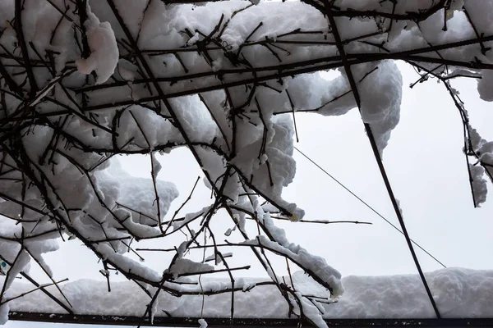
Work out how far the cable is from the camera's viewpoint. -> 3.97 m.
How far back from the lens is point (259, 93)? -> 2.80 m.
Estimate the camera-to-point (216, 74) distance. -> 2.71 m.
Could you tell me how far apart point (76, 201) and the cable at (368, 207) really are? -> 1.78 m.
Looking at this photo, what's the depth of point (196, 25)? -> 2.76 m.
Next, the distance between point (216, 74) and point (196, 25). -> 0.23 m.
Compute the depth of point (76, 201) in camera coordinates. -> 3.07 m.
